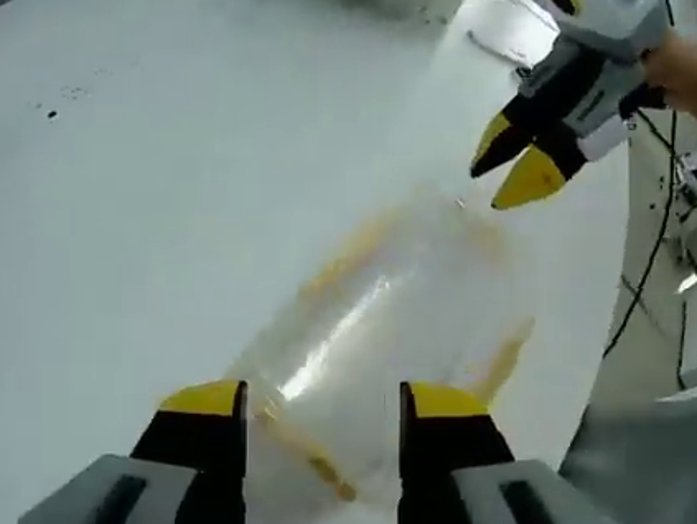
- Depth of the spot at <304, 486> from the viewer? Use millimetres. No need to be exact. Reply in plain English.
- The estimated depth of the spot at <304, 486> from the camera is 189 mm.
- Which object, the spot at <373, 190> or the spot at <356, 276>, has more distance to the camera? Reply in plain English.
- Of the spot at <373, 190> and the spot at <356, 276>, the more distant from the viewpoint is the spot at <373, 190>.
- Which lies at a shorter distance from the camera: the spot at <79, 434> or the spot at <58, 310>? Reply in plain English.
- Of the spot at <79, 434> and the spot at <58, 310>, the shallower in depth is the spot at <79, 434>.
- How far into the scene is the spot at <376, 498>, counting from the camera? Use millimetres. No need to be exact. Reply in plain English.
- As far as I can tell, the spot at <376, 498> is 195 mm from the camera.
- In this picture, how far from the camera is the spot at <290, 442>? Use millimetres. No need to be exact. Reply in plain English.
- Relative to the camera, the spot at <290, 442> sits at a depth of 200 mm.
